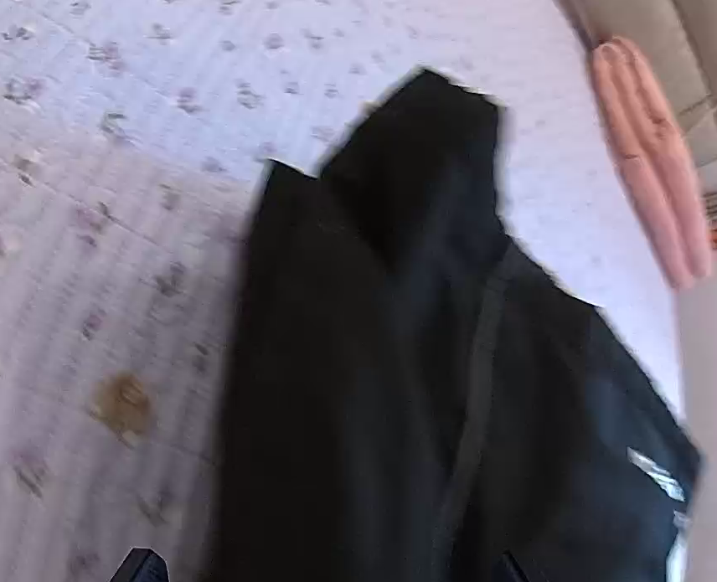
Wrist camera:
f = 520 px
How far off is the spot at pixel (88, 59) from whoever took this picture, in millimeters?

Around 169 millimeters.

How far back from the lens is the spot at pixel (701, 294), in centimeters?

I'd estimate 180.8 centimeters.

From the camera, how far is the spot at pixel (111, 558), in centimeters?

Depth: 12.6 centimeters.

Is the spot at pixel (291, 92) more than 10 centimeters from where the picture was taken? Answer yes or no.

Yes.

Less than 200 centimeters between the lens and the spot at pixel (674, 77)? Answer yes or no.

Yes.

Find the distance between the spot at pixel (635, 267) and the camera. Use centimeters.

95.5 centimeters or so.

